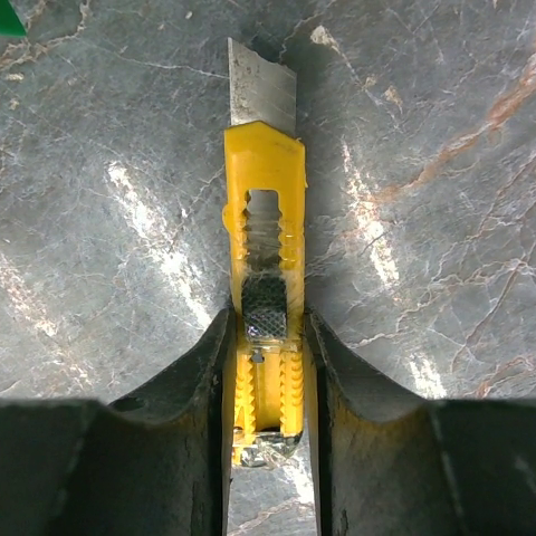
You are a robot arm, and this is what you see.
Can you estimate how wide the yellow box cutter actually is?
Answer: 2.2 cm
please estimate depth for the yellow box cutter
[A] 12.7 cm
[B] 26.6 cm
Answer: [A]
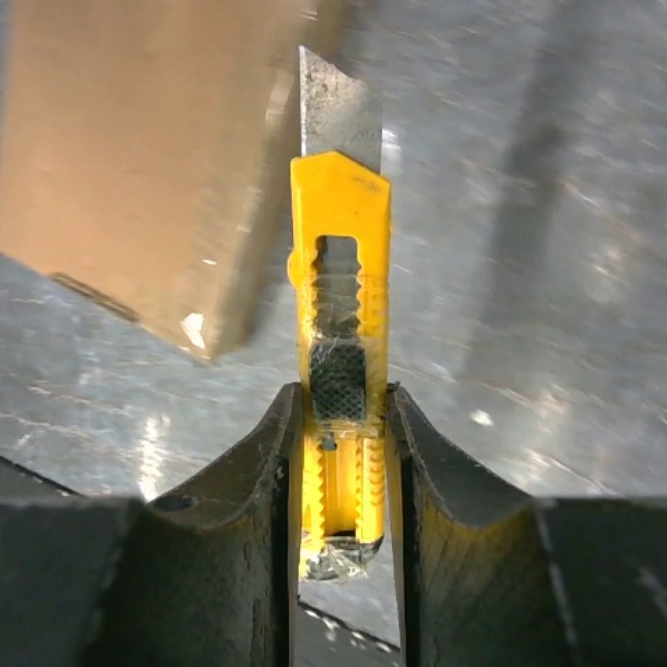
please estimate depth for the cardboard
[A] 10.2 cm
[B] 21.6 cm
[C] 4.8 cm
[D] 46.0 cm
Answer: [B]
